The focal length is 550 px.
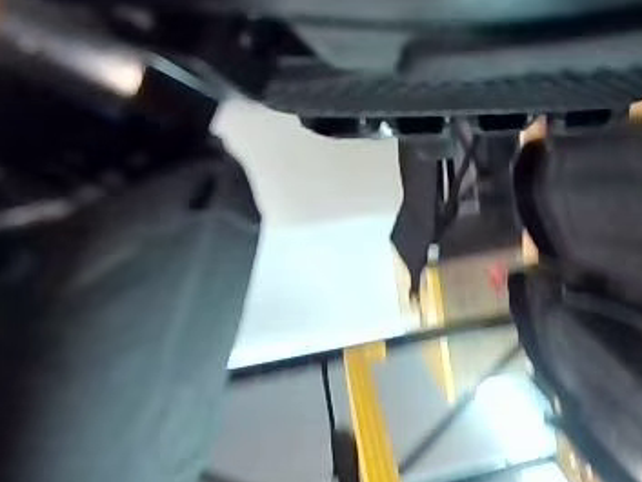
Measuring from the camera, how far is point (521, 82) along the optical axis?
0.220 feet

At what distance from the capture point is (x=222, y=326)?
80mm

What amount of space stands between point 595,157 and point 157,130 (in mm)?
380

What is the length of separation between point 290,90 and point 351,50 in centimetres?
1.2

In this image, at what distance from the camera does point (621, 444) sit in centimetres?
39.8

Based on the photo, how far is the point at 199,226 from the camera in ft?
0.22

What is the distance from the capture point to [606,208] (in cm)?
37.4

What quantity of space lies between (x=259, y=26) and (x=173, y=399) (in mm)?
48

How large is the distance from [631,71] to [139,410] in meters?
0.07

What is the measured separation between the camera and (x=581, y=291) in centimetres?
42.3

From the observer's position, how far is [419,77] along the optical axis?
66 millimetres

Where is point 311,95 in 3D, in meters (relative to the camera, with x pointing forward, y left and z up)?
(0.072, 0.001, 0.019)

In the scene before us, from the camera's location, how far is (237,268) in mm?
78

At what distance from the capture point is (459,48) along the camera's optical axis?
0.06 meters

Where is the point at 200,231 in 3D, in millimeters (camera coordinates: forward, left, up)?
(69, 14, 1)

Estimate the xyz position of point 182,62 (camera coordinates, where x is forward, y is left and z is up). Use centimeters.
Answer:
(6.4, 1.5, 2.0)

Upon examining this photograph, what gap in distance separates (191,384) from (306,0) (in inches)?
2.02

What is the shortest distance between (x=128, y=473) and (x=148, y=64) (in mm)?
51
